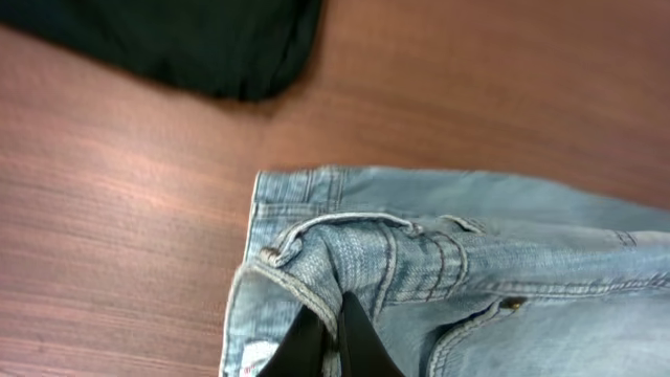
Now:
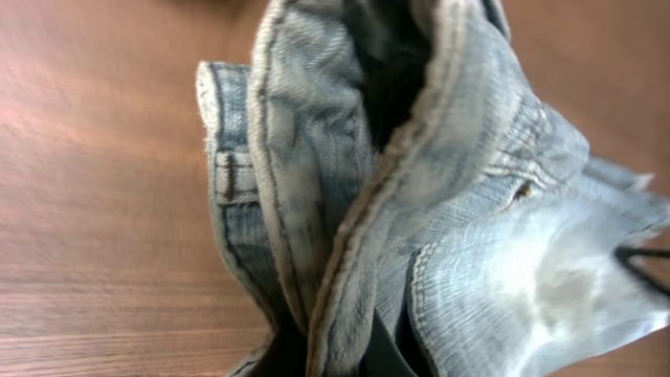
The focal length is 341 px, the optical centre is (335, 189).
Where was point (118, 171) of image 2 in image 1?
[177, 225]
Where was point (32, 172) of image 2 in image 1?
[124, 224]
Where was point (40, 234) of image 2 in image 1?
[119, 269]
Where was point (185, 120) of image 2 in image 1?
[228, 189]
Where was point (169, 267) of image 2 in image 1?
[203, 306]
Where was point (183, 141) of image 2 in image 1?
[225, 204]
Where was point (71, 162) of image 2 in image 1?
[148, 218]
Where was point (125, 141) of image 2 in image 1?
[184, 204]
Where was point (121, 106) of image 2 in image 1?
[186, 179]
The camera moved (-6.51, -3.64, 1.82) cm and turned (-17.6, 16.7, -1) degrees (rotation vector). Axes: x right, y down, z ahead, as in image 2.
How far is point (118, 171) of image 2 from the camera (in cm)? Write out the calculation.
Same point in image 1: (177, 225)
Lens distortion: small
With the camera's turn undone = (177, 225) rotated by (17.6, -16.7, 1) degrees = (28, 110)
Parallax in x = 28 - 118 = -90 px
Pixels from centre = 28 - 335 = -307 px
Depth = (focal length × move right - pixels from centre × move ahead) / parallax = (341 × (-6.51) - (-307) × 1.82) / (-90) = (-2219.91 - (-558.74)) / (-90) = -1661.17 / (-90) = 18.5 cm
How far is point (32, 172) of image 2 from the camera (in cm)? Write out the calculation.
Same point in image 1: (124, 224)
Lens distortion: small
With the camera's turn undone = (124, 224) rotated by (17.6, -16.7, 1) degrees = (-57, 106)
Parallax in x = -57 - 32 = -89 px
Pixels from centre = -57 - 335 = -392 px
Depth = (focal length × move right - pixels from centre × move ahead) / parallax = (341 × (-6.51) - (-392) × 1.82) / (-89) = (-2219.91 - (-713.44)) / (-89) = -1506.47 / (-89) = 16.9 cm
